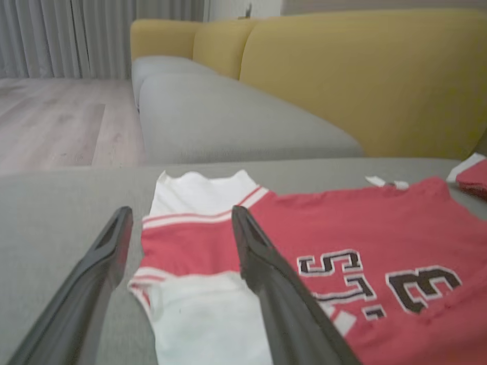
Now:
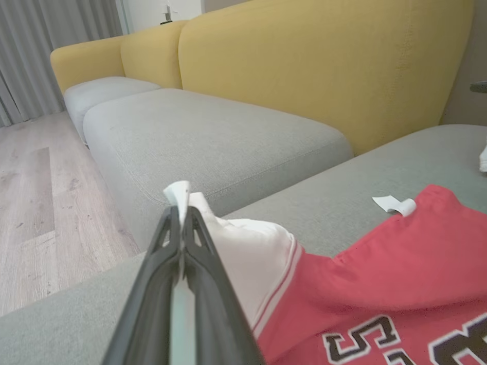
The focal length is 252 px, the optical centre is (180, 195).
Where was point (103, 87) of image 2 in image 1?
[169, 62]
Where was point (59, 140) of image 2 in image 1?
[116, 100]
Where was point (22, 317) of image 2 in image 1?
[61, 170]
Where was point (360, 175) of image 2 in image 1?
[344, 162]
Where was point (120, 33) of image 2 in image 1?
[200, 20]
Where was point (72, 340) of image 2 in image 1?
[90, 182]
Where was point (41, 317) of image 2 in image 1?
[73, 172]
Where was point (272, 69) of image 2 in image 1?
[320, 77]
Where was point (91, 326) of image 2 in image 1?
[104, 179]
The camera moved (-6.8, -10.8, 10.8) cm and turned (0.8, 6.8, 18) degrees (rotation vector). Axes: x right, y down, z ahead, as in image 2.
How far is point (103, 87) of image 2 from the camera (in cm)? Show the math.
In image 1: (169, 62)
Lens distortion: small
With the camera's turn undone = (169, 62) rotated by (-0.8, -6.8, -18) degrees = (99, 78)
Parallax in y = 78 - 87 = -9 px, too small to triangulate
Estimated depth ~ 174.1 cm
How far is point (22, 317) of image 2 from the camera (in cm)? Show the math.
In image 1: (61, 170)
Lens distortion: small
With the camera's turn undone = (61, 170) rotated by (-0.8, -6.8, -18) degrees = (21, 217)
Parallax in y = 217 - 317 = -100 px
Pixels from centre = 217 - 195 = 22 px
Depth = (focal length * move down - pixels from centre * move ahead) / parallax = (252 * (-10.8) - 22 * 10.8) / (-100) = (-2721.6 - 237.6) / (-100) = -2959.2 / (-100) = 29.6 cm
